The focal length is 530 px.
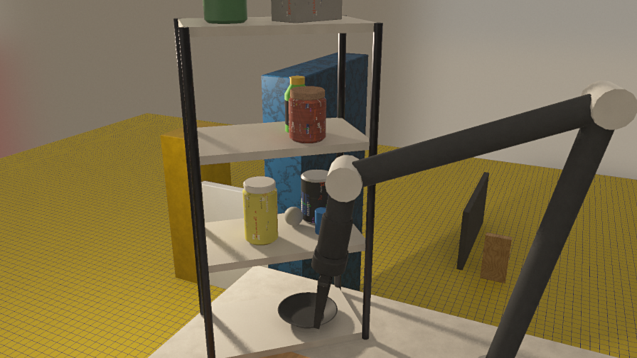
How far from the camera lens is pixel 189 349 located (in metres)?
1.19

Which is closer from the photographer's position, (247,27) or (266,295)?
(247,27)

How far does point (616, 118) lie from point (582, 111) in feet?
0.15

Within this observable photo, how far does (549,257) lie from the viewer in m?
0.84

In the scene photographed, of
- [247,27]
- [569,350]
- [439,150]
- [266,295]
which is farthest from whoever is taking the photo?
[266,295]

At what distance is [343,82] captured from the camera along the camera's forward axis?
119.7cm

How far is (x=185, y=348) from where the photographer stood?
118.8 cm

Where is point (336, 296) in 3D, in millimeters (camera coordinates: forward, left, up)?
(1348, -46, -298)

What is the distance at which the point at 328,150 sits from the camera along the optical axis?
40.68 inches

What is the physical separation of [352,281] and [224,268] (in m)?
1.76

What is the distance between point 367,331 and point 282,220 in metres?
0.32

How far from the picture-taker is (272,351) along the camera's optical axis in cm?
116.1

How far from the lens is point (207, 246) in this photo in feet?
3.68

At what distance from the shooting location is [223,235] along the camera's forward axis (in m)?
1.17

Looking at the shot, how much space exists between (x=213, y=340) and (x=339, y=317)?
0.31 meters

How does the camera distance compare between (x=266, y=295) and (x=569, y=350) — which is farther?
(x=266, y=295)

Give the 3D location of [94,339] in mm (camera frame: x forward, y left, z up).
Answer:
(2657, 1115, -799)

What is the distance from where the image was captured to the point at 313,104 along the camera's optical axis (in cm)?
100.8

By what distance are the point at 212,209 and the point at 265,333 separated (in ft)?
5.85

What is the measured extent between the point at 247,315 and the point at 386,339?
332mm

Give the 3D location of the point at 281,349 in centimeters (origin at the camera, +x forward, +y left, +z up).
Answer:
(116.5, 8.2, -37.2)

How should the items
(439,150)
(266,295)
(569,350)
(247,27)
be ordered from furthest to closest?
1. (266,295)
2. (569,350)
3. (247,27)
4. (439,150)
